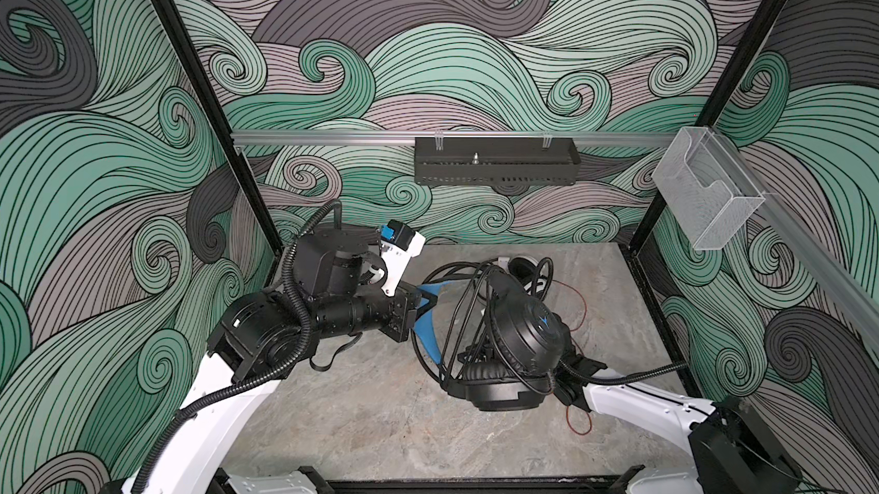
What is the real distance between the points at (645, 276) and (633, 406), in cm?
83.4
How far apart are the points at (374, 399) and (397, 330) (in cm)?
50.0
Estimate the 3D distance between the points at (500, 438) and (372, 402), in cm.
31.2
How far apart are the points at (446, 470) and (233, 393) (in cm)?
58.6
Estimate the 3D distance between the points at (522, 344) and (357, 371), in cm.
66.5
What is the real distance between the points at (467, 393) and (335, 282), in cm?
19.8
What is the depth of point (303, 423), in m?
0.87
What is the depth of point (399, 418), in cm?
88.0
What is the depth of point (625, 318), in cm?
107.0
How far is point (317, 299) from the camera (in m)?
0.38
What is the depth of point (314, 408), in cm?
89.4
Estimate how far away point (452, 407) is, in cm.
89.5
